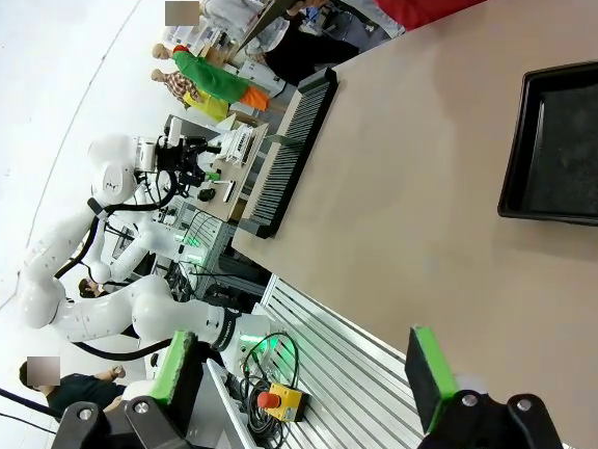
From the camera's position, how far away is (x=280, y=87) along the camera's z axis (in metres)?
5.008

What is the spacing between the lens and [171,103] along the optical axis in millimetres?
4899

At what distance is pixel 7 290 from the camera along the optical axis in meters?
4.237

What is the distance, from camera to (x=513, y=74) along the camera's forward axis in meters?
0.436

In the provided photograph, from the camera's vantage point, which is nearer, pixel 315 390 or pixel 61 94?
pixel 315 390

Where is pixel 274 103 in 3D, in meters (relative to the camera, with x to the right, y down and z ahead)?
(-0.315, -1.586, 4.726)

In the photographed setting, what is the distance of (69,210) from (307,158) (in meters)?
4.835

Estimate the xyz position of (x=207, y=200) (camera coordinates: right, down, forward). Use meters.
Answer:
(-0.649, -0.174, 2.590)

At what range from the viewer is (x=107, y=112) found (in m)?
4.525

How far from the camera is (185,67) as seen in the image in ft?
10.399

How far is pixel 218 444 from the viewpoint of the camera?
0.951 meters

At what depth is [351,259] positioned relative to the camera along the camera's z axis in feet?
2.040

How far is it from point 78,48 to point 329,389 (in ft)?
17.536

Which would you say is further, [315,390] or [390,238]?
[315,390]

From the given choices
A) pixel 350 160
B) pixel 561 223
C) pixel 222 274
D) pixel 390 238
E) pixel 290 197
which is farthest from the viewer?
pixel 222 274

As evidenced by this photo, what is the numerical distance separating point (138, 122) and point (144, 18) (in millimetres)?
1524

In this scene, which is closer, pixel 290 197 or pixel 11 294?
pixel 290 197

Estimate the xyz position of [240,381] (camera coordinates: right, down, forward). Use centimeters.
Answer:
(-18.0, 48.6, 107.7)

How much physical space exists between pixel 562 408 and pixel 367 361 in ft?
1.567

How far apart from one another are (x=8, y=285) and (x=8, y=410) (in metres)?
2.715

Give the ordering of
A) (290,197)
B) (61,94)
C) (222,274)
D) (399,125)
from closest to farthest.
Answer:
(399,125), (290,197), (222,274), (61,94)

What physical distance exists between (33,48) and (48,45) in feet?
0.726

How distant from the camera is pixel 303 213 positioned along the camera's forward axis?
841 mm
